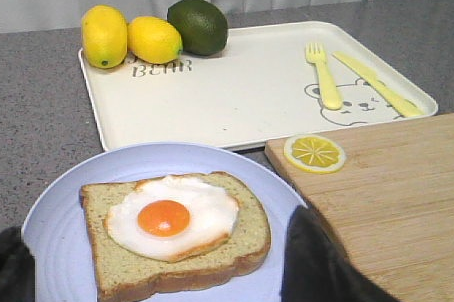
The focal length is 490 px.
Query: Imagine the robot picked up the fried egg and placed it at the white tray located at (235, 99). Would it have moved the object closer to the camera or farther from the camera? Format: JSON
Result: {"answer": "farther"}
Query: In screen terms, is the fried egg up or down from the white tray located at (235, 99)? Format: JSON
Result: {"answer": "down"}
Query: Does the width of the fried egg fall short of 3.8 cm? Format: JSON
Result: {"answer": false}
